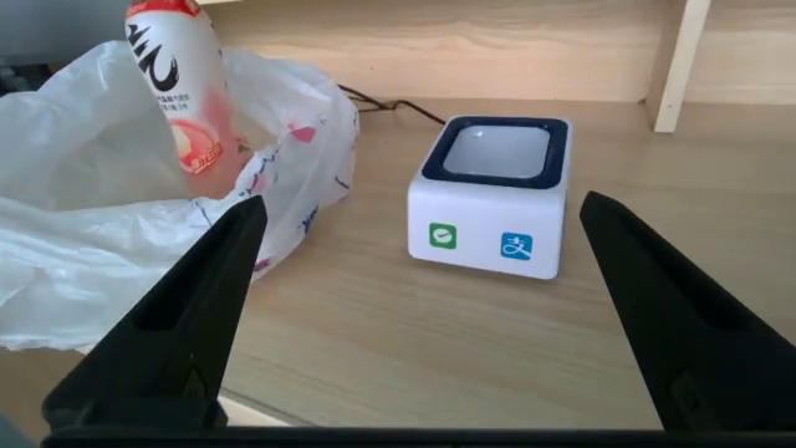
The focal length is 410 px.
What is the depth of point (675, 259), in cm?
8.7
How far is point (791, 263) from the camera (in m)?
0.249
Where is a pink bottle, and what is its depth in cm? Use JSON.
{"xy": [174, 86], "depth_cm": 32.2}
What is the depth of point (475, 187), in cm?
24.8
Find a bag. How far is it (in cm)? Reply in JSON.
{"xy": [124, 260], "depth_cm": 23.9}
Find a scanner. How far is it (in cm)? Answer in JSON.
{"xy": [494, 213], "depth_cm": 24.5}
